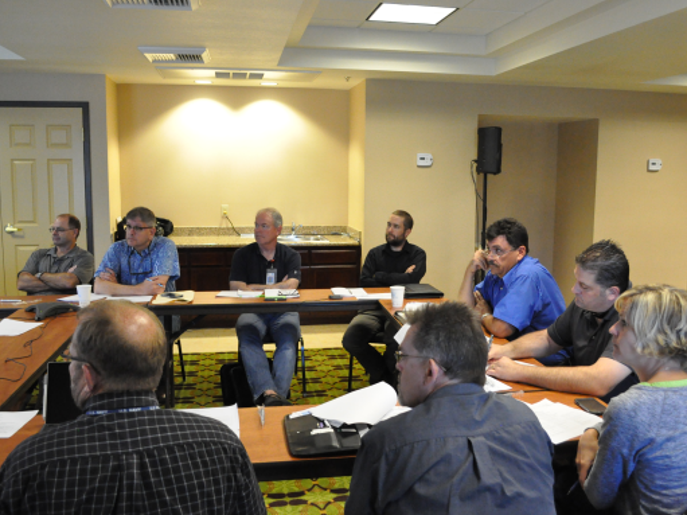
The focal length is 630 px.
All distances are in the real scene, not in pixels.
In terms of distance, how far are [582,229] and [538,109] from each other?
1412mm

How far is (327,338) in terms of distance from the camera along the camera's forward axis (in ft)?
19.5

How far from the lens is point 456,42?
5.48 m

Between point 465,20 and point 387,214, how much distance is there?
6.74 ft

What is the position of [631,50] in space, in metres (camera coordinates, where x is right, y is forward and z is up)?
(2.11, 4.55, 1.52)

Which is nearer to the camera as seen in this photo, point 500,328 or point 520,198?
point 500,328

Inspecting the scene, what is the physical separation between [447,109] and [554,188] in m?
1.96

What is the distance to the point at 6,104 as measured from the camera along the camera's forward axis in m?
5.95

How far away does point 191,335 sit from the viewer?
6.03 meters

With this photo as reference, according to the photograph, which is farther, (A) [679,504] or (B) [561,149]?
(B) [561,149]

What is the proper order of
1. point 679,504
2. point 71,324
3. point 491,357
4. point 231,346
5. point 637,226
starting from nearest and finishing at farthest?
point 679,504 < point 491,357 < point 71,324 < point 231,346 < point 637,226

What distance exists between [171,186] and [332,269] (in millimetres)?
1927

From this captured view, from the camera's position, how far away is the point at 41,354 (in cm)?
288

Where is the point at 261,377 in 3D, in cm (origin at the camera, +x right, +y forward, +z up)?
(-47, 372, -70)

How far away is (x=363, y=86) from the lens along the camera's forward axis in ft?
20.4

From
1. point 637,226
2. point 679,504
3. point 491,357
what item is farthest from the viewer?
point 637,226

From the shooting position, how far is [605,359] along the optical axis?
2.33 metres

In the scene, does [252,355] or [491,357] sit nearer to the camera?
[491,357]

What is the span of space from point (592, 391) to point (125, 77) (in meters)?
5.35

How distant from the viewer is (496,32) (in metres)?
5.28

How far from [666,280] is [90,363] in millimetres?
6888

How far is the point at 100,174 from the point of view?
6072 mm

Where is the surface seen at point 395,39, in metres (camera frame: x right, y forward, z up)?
(0.45, 5.44, 1.88)
